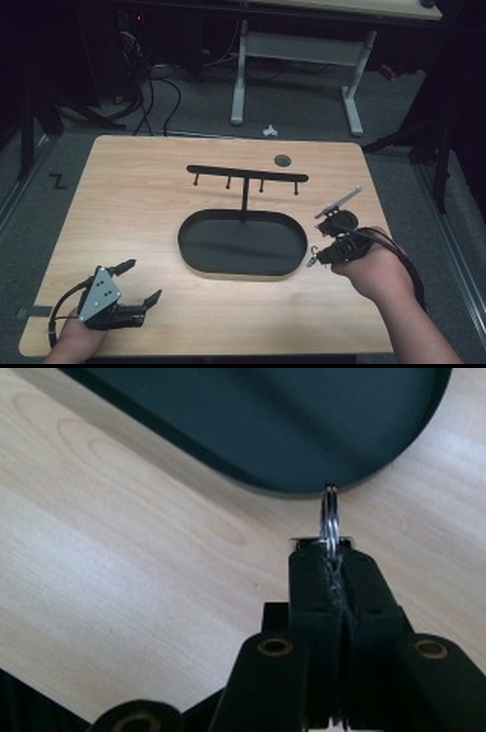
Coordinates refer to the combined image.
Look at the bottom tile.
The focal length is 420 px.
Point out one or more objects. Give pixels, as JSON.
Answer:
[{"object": "small metal key ring", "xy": [330, 514]}]

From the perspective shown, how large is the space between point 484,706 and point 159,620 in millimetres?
205

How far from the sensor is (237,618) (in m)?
0.237

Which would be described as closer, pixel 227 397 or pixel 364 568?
pixel 364 568

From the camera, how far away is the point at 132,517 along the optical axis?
24.7 centimetres

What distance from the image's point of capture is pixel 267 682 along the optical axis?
0.213 ft

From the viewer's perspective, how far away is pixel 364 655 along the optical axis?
7.7 centimetres

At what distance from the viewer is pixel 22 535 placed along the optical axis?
10.07 inches

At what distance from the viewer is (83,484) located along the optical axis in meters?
0.251

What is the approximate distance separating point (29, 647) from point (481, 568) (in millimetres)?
259

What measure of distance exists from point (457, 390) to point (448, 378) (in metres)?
0.012

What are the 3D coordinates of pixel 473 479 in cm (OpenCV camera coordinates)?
(12.7, -3.9, 22.0)

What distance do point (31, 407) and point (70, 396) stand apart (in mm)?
23

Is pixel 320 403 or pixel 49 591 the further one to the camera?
pixel 49 591

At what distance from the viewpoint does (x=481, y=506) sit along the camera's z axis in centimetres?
21.9

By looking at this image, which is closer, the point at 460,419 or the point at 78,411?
the point at 460,419

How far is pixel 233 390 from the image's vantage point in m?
0.240

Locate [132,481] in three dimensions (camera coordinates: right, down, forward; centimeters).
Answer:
(-6.1, -3.8, 24.7)
